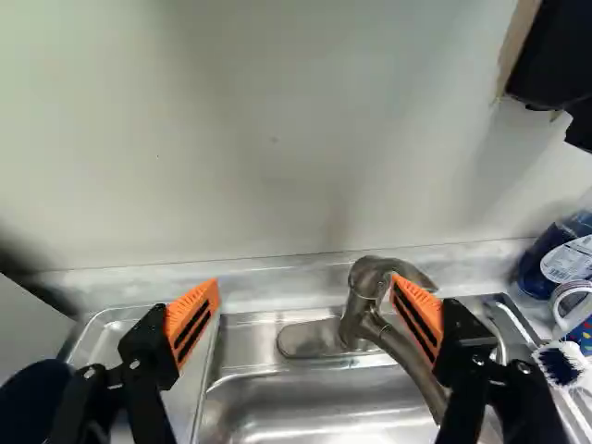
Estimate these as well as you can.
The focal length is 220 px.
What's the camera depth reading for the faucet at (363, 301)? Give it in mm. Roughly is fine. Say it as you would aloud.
two hundred sixty-nine millimetres
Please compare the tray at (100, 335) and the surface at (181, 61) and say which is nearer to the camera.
the surface at (181, 61)
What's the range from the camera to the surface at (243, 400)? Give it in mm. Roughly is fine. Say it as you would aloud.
three hundred ninety-seven millimetres
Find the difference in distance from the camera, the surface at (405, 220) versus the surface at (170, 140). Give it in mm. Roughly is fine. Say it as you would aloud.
one hundred nine millimetres
